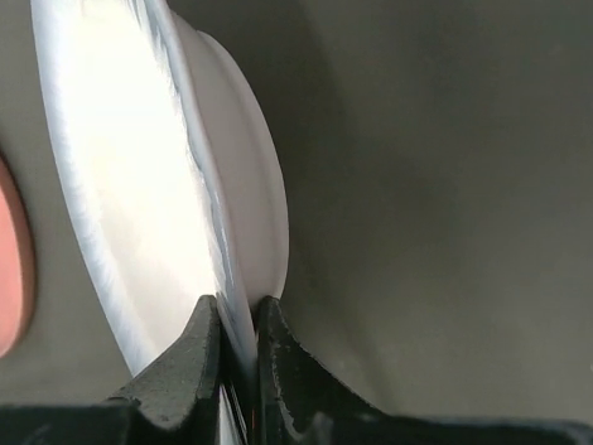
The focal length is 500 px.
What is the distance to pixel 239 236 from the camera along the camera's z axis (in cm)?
12.8

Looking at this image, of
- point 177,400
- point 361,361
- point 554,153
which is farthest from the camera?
point 361,361

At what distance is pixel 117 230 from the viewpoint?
22.7 centimetres

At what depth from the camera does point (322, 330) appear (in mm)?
220

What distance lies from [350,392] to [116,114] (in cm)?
17.3

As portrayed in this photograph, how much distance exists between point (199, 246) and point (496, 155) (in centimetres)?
11.3

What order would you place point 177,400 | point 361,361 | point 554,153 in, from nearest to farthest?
point 177,400
point 554,153
point 361,361

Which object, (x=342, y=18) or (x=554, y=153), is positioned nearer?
(x=554, y=153)

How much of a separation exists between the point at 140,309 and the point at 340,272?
0.094m

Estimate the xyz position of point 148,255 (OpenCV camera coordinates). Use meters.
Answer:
(-0.067, 0.015, 0.218)

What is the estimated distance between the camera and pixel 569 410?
0.569 feet

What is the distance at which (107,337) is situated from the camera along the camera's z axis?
1.008 ft

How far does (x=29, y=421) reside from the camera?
3.1 cm

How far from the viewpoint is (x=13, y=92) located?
12.30 inches

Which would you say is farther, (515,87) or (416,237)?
(416,237)

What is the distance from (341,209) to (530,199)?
6.9cm

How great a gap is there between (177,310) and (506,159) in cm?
14.1

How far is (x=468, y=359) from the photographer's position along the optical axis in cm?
18.8

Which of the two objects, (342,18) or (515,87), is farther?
(342,18)

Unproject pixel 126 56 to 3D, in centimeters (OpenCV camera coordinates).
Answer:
(-6.8, -6.6, 19.4)

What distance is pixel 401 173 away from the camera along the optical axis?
18.9 cm

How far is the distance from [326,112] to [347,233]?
0.162 feet

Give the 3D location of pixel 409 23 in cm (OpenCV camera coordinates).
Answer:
(3.9, -6.9, 17.8)
